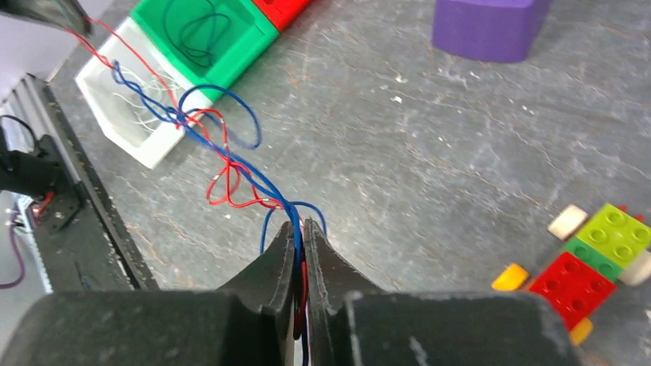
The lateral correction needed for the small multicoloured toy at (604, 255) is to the right.
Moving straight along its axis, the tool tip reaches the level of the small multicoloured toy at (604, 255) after 30 mm.
